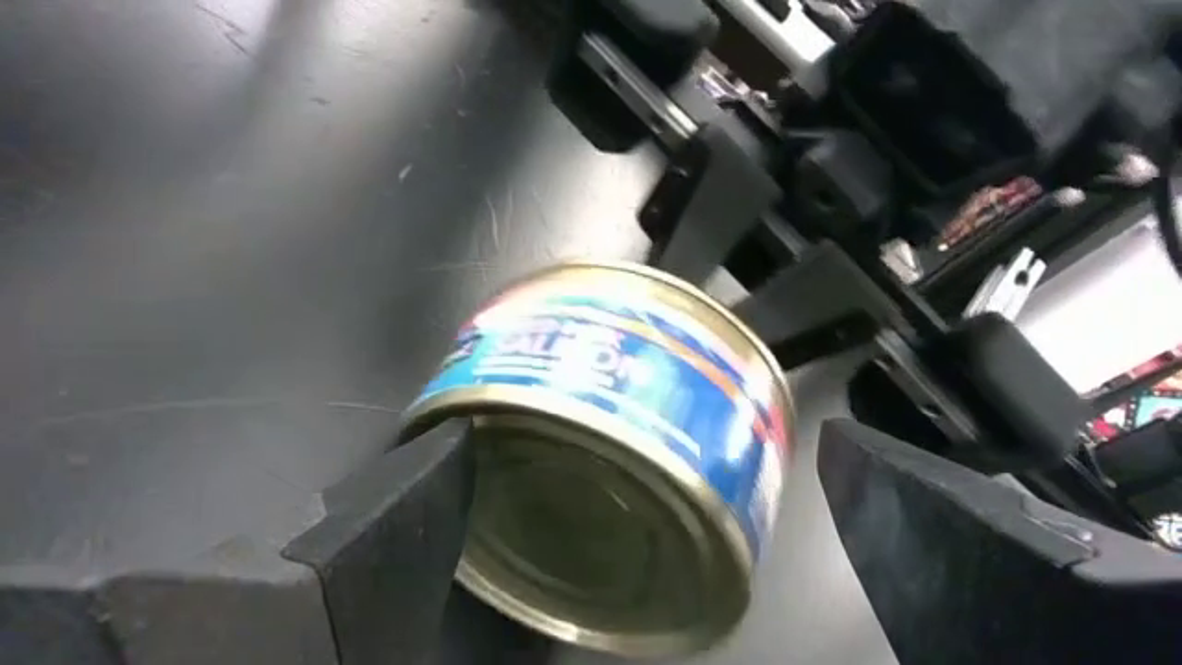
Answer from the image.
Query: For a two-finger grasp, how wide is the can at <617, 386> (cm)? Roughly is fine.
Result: About 7 cm, judging by the image.
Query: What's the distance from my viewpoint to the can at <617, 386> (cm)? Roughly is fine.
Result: Somewhere near 10 cm.
